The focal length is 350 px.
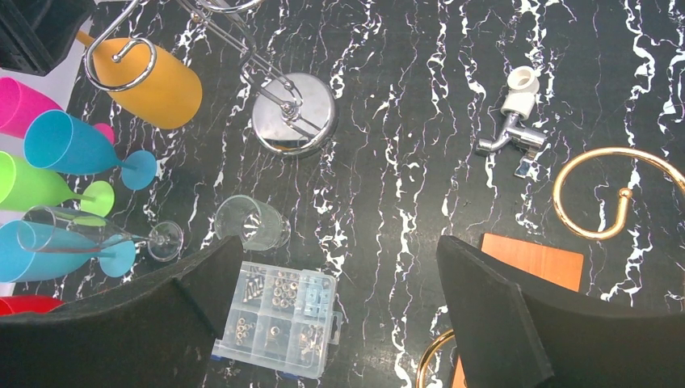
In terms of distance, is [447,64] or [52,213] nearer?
[52,213]

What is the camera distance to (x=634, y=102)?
1.548 feet

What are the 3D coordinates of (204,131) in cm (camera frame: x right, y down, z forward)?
(-24.6, -11.8, 62.0)

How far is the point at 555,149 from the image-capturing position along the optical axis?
1.586ft

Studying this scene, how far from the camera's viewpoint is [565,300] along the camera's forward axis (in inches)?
3.01

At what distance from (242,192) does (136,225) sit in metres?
0.21

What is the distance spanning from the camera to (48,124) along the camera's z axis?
0.50m

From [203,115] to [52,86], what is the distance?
1.287 ft

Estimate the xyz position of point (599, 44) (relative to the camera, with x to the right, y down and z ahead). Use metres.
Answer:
(0.368, -0.220, 0.497)

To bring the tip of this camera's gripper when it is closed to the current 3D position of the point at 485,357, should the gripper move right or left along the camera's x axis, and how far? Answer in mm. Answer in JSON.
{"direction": "right", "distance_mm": 43}

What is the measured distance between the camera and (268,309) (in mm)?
495

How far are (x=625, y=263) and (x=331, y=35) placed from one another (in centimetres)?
54.8

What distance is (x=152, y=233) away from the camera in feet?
1.98

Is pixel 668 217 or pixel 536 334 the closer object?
pixel 536 334

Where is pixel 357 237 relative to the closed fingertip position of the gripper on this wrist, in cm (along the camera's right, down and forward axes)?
(2.3, 4.0, 37.3)

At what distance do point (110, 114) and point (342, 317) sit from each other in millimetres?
589

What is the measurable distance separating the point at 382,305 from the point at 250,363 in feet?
0.65

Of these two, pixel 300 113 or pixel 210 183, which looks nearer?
pixel 300 113

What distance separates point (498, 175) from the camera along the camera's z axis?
0.49 m

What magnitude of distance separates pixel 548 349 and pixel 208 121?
0.64 meters

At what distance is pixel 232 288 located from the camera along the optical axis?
0.14 m

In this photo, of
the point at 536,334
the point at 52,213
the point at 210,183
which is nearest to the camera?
the point at 536,334

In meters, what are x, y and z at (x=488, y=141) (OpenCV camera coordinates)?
(0.202, -0.079, 0.487)

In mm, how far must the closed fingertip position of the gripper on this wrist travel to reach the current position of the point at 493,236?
371

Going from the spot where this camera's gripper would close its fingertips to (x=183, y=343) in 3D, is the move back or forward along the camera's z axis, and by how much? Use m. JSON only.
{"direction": "back", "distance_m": 0.053}

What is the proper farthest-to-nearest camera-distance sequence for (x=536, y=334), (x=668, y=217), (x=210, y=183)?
(x=210, y=183) > (x=668, y=217) > (x=536, y=334)

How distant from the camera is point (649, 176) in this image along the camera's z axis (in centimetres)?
45.1
